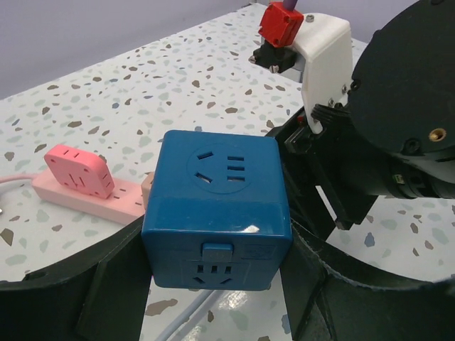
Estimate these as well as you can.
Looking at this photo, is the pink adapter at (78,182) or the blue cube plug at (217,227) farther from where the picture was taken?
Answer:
The pink adapter lies farther out.
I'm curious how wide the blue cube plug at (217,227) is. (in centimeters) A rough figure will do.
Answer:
Looks like 6 centimeters.
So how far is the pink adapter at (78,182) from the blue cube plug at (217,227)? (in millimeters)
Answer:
Looks like 250 millimeters.
